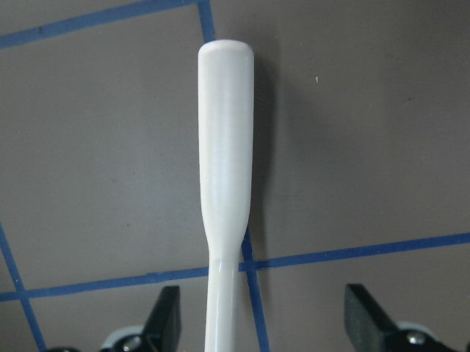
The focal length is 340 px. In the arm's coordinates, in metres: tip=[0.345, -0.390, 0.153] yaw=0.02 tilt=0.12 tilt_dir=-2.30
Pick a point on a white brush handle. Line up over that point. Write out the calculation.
White brush handle: at (225, 65)
Spot straight below the gripper: (263, 210)
Offset right in the image ≈ -0.024 m
Offset up in the image ≈ 0.118 m
Image right, in the arm's axes = (cos(yaw), sin(yaw)) = (cos(0.02), sin(0.02)) = (1.000, 0.020)
Image up, in the arm's axes = (-sin(yaw), cos(yaw)) = (-0.020, 1.000)
Move = offset right × image right + offset up × image up = -0.024 × (1.000, 0.020) + 0.118 × (-0.020, 1.000) = (-0.026, 0.118) m
Goal = tip + move = (0.345, -0.390) + (-0.026, 0.118) = (0.319, -0.272) m
Distance to move = √((-0.026)² + 0.118²) = 0.121 m
Lined up already (within 0.02 m)? 0.121 ≥ 0.02, so no
